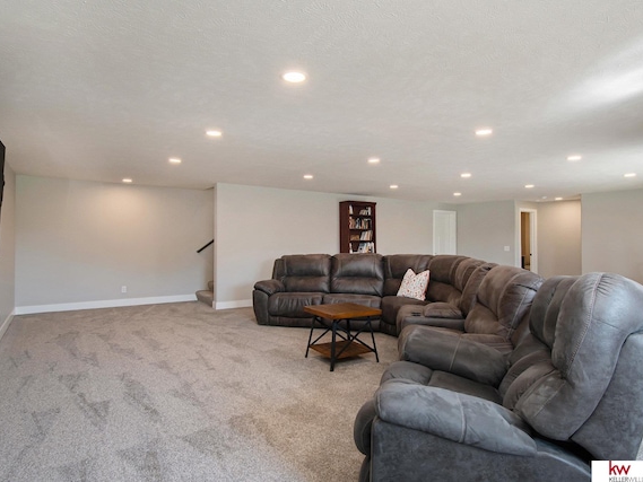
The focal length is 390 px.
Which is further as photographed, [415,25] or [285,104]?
[285,104]

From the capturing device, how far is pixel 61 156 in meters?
4.51

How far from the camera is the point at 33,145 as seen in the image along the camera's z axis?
3.97 meters

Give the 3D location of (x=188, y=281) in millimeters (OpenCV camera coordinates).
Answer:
(-2607, 794, 7455)

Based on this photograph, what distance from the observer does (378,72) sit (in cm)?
235

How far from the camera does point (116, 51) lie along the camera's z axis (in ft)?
6.70

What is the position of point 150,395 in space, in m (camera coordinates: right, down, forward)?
(-1.31, 1.18, 2.91)

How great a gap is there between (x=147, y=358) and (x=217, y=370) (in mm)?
875

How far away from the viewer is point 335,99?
280 centimetres

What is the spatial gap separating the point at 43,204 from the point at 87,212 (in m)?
0.62

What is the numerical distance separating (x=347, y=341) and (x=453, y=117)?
233cm

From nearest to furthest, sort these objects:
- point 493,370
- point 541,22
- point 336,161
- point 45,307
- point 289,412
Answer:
point 541,22, point 493,370, point 289,412, point 336,161, point 45,307

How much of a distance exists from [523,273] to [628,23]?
1461 mm

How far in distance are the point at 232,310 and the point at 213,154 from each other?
2947mm

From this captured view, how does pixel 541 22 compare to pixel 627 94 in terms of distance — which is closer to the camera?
pixel 541 22

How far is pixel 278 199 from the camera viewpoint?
286 inches

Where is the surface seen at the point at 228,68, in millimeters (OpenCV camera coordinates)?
(-551, -1025, 2272)

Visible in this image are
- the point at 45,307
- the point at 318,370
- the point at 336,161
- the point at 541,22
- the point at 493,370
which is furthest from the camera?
the point at 45,307

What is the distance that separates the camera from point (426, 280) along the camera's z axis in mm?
5147

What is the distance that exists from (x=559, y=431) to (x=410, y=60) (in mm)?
1903

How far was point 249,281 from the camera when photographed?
6.90 meters

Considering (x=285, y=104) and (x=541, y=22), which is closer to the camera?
(x=541, y=22)

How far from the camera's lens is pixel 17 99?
107 inches
